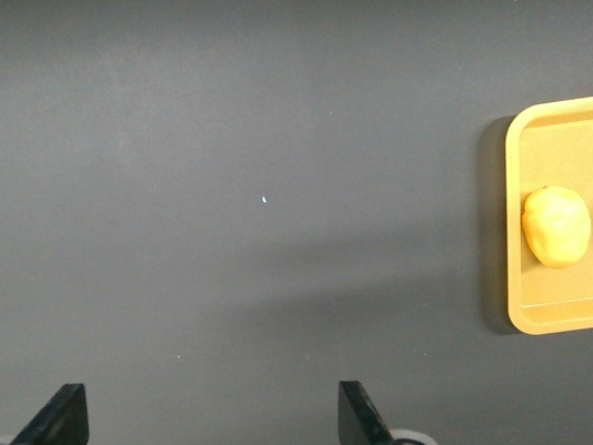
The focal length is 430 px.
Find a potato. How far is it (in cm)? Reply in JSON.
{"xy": [556, 225], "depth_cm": 46.1}
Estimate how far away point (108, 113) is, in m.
0.476
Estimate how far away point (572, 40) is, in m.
0.467
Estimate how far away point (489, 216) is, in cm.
50.5
